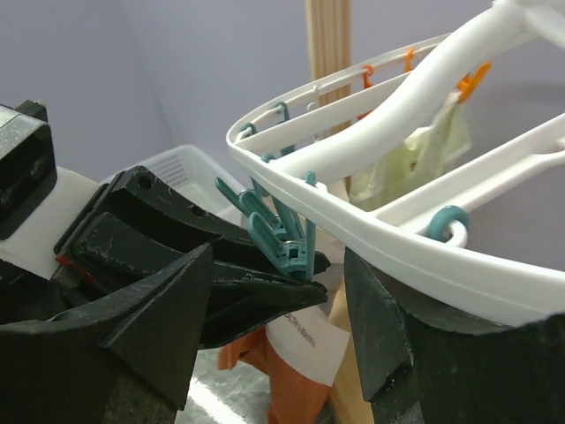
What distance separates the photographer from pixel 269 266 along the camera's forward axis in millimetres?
199

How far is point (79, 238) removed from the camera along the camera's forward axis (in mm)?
157

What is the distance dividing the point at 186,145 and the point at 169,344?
89.8 centimetres

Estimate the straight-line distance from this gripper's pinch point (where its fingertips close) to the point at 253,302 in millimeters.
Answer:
51

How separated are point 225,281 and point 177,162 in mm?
828

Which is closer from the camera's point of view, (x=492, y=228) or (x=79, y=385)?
(x=79, y=385)

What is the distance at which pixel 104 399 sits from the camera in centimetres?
6.8

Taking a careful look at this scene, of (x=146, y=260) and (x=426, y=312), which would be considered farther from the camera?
(x=146, y=260)

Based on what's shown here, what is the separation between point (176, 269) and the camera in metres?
0.111

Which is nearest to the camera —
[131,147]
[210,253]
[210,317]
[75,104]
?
[210,253]

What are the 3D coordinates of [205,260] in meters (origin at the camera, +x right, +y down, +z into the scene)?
(-0.033, 0.019, 0.135)

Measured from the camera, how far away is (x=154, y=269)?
0.165 m

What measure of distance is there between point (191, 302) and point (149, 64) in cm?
88.3

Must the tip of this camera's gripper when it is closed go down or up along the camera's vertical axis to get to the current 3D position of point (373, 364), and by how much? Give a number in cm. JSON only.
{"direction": "down", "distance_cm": 2.4}

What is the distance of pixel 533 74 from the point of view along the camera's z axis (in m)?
0.392

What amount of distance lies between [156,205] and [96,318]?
120 millimetres

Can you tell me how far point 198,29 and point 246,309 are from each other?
0.653 metres

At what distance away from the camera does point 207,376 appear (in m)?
0.553

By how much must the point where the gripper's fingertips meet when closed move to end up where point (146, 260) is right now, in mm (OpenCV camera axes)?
(-63, 5, 16)

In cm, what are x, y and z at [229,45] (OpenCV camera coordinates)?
(-11.5, -31.2, 65.2)

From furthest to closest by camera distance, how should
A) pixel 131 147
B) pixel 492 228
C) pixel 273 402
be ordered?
pixel 131 147
pixel 492 228
pixel 273 402

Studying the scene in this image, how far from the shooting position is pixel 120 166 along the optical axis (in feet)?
2.948

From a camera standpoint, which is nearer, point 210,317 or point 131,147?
point 210,317

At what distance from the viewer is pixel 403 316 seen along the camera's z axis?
7.6 centimetres

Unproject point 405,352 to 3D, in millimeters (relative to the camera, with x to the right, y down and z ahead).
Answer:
(23, 28, 69)

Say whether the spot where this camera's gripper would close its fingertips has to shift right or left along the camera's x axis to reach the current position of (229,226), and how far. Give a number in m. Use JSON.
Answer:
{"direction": "left", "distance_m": 0.030}

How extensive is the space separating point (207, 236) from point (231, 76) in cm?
58.3
